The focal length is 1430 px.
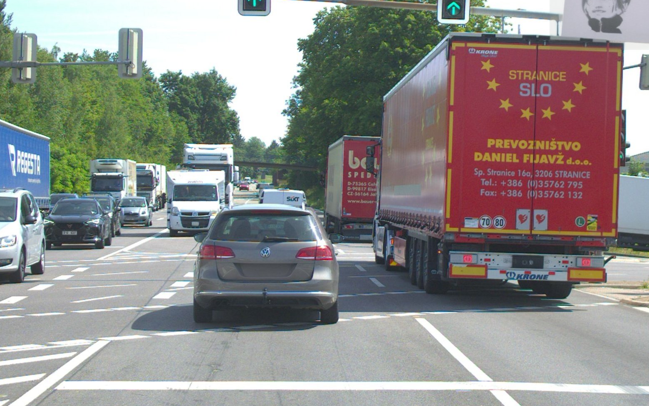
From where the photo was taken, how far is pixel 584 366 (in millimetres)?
13538

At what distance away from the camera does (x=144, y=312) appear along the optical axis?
18.9 metres

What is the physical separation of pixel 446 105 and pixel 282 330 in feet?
23.9

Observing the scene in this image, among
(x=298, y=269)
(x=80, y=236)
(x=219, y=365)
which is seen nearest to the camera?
(x=219, y=365)

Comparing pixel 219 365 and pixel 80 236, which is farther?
pixel 80 236

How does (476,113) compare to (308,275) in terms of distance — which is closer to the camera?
(308,275)

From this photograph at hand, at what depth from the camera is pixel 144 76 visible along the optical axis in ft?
125

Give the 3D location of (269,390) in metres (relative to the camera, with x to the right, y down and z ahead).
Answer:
(-0.44, 1.50, 11.43)

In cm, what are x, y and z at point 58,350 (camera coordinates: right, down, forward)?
(-267, 148, 1431)

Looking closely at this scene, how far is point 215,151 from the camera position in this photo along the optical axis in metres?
68.2

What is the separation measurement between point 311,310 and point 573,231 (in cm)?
569

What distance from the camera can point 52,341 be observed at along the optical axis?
1515cm

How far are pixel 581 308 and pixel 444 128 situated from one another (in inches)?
144

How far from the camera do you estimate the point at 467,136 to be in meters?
20.4

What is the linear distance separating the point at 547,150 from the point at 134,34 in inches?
791

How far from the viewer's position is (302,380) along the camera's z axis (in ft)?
39.9

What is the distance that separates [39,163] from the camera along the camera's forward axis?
5151 cm

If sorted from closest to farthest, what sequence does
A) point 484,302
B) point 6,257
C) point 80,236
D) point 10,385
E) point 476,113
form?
point 10,385
point 476,113
point 484,302
point 6,257
point 80,236

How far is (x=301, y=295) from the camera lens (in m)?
16.0

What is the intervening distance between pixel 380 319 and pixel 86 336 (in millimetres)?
4209

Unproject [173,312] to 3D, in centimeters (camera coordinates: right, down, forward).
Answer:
(-203, 146, 1905)

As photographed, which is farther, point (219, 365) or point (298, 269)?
point (298, 269)

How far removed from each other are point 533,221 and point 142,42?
19.9 m
